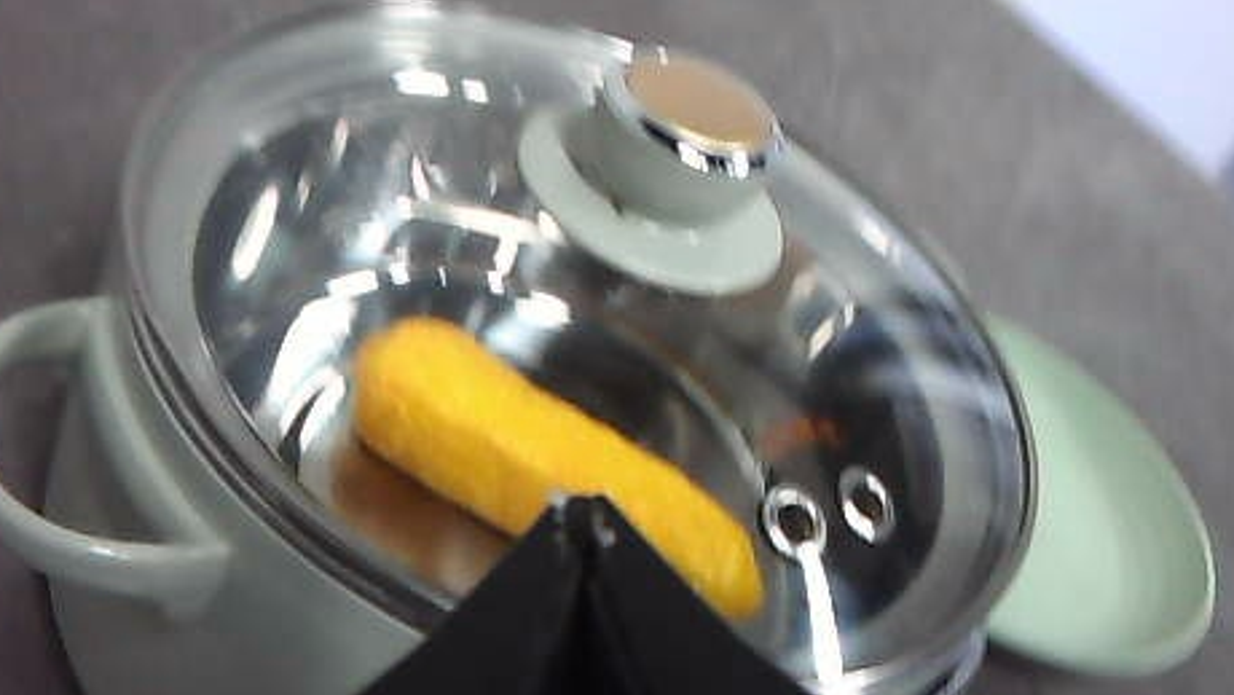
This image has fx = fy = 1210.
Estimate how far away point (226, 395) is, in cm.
23.9
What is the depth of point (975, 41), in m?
0.937
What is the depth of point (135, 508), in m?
0.243
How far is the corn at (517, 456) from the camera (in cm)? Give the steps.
True size ~ 13.5 cm
Endpoints: (357, 354), (759, 611)
Size in pixels = sqrt((759 - 357)**2 + (611 - 354)**2) = 477 px
Distance from the camera = focal length * true size / size in pixels = 1210 * 13.5 / 477 = 34.2 cm
